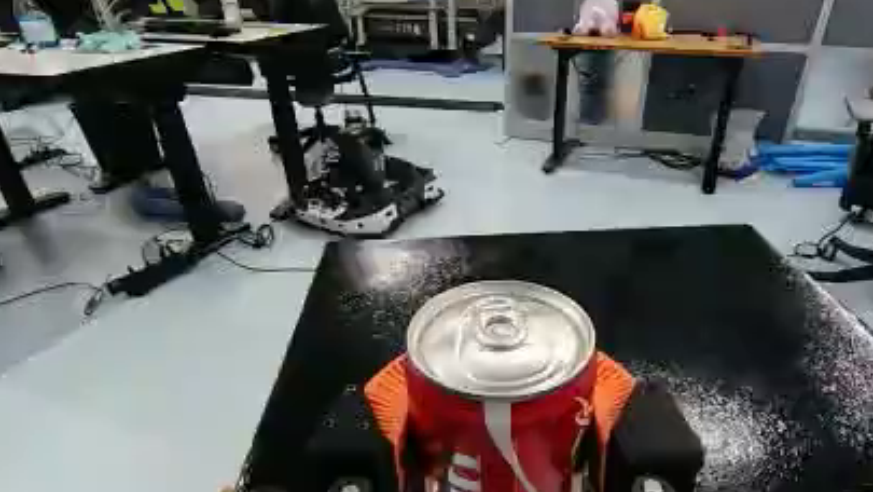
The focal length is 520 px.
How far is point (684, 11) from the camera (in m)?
2.765
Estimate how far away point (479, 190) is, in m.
2.720
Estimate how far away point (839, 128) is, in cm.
296.1
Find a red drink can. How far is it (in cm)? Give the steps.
Position in the image: (499, 352)
Opposite edges: (421, 445), (576, 445)
Apparent size = 576 - 421 = 155 px
Real size: about 4.7 cm
Distance = focal length * real size / apparent size = 520 * 4.7 / 155 = 15.8 cm
